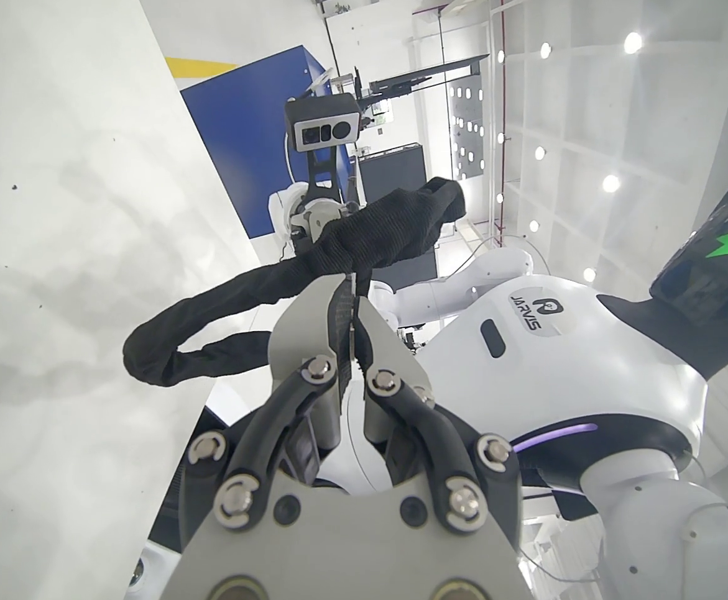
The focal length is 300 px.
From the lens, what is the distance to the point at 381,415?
8.5cm

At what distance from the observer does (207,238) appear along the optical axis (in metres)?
0.509

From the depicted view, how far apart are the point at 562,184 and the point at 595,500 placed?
623.8 centimetres

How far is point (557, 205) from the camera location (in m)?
5.388

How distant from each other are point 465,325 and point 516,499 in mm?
431

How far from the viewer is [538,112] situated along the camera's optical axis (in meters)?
5.051

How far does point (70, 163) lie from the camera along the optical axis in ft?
0.921

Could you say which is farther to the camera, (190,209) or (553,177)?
(553,177)

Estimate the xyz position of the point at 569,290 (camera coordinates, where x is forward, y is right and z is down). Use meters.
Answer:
(0.401, 0.277, -0.013)

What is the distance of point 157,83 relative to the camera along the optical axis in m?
0.444

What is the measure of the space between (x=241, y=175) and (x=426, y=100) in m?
6.008

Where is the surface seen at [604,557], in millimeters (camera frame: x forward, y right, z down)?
(272, 240, 256)

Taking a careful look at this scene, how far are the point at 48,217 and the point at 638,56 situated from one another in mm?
5624

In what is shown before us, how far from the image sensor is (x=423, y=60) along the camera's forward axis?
18.352 feet

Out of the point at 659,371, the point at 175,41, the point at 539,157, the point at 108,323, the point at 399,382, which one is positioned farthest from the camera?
the point at 539,157

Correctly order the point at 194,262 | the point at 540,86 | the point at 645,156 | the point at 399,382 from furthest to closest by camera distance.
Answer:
the point at 540,86 > the point at 645,156 > the point at 194,262 > the point at 399,382

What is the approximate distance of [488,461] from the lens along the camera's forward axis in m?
0.070

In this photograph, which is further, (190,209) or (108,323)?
(190,209)

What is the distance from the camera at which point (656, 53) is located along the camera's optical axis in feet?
10.359

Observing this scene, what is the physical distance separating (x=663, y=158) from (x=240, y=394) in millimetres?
5337

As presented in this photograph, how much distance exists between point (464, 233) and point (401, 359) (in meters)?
7.320

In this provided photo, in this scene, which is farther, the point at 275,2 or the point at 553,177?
the point at 553,177

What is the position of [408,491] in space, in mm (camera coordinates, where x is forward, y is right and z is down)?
(63, 10, 41)
